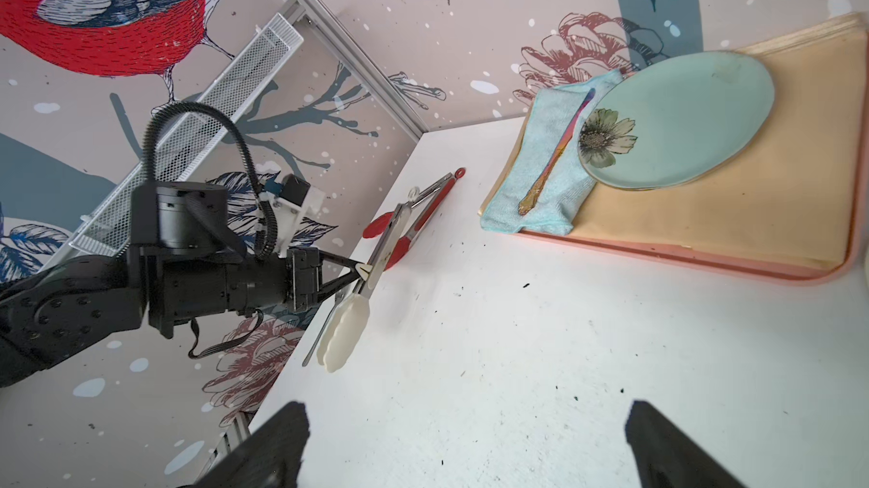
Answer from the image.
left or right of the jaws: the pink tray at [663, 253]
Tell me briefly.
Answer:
That's right.
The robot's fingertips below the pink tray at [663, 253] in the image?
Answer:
Yes.
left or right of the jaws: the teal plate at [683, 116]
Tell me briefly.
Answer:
That's right.
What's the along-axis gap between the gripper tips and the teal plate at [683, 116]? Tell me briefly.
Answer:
339 millimetres ahead.
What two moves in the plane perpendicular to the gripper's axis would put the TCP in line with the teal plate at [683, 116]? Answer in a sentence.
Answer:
Move the gripper 254 millimetres to the right and 31 millimetres up.
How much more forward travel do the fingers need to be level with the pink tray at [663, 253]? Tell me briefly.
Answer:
224 millimetres along the approach axis.
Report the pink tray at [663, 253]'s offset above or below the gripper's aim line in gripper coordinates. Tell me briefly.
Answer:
Move 76 millimetres down.
